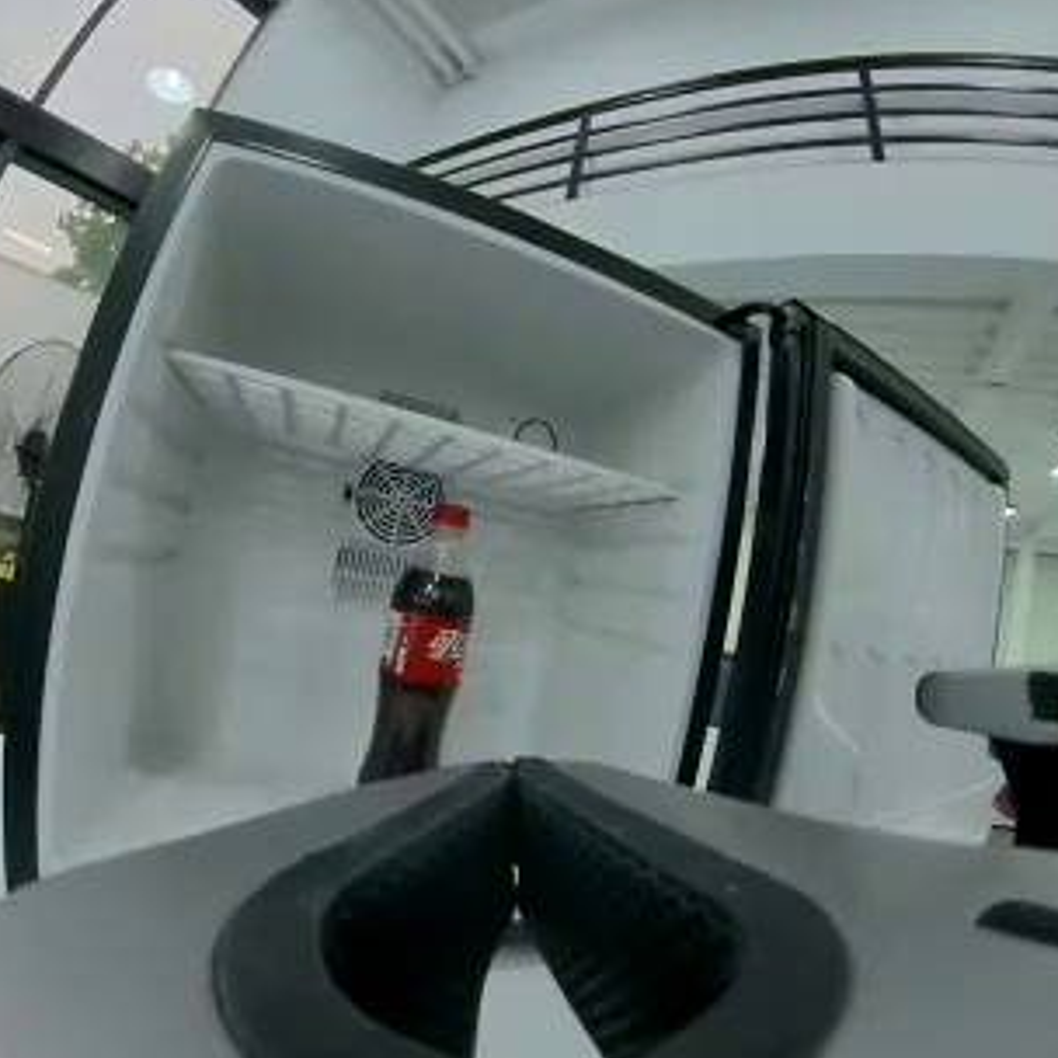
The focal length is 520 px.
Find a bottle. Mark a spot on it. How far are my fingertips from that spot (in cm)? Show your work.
Where the fingertips would meet: at (548, 755), depth ≈ 11.0 cm
Bottle: at (429, 614), depth ≈ 36.4 cm
Forward = object depth − fingertip depth = 36.4 − 11.0 = 25.4 cm
Right of the fingertips ≈ -6.7 cm
Down from the fingertips ≈ 1.7 cm
Total distance = √(forward² + right² + down²) = √(25.4² + (-6.7)² + 1.7²) = 26.3 cm
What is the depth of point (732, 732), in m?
0.31
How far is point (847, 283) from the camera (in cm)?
196.0
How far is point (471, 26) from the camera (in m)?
3.21
